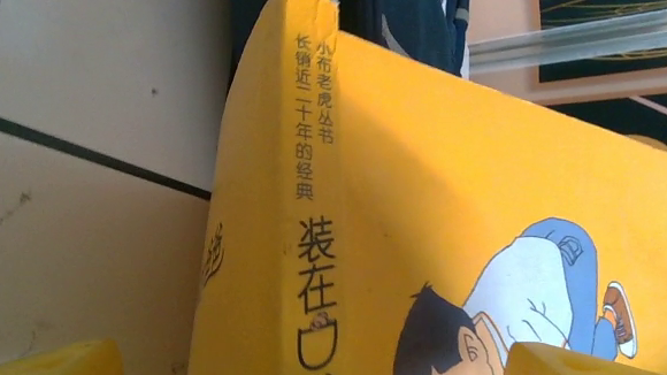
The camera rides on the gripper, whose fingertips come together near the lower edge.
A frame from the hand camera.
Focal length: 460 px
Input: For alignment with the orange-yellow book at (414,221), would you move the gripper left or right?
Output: Hmm, right.
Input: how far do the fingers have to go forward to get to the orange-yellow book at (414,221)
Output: Roughly 2.1 centimetres.
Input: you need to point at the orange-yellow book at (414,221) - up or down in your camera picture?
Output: I'd say up.
